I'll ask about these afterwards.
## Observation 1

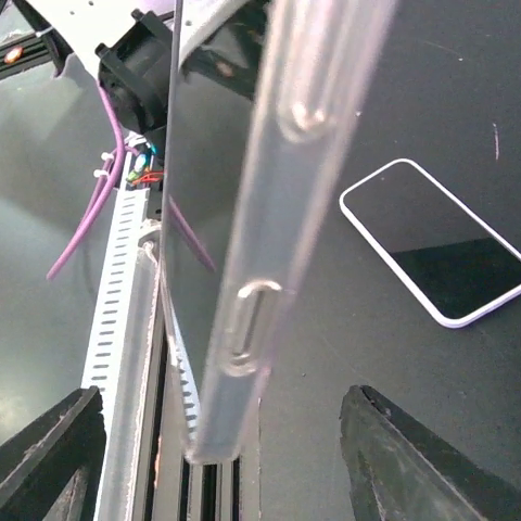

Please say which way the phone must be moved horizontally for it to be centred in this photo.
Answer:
left
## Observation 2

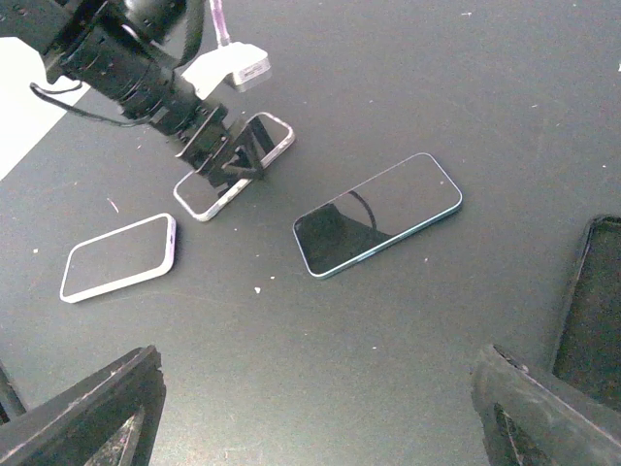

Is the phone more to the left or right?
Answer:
right
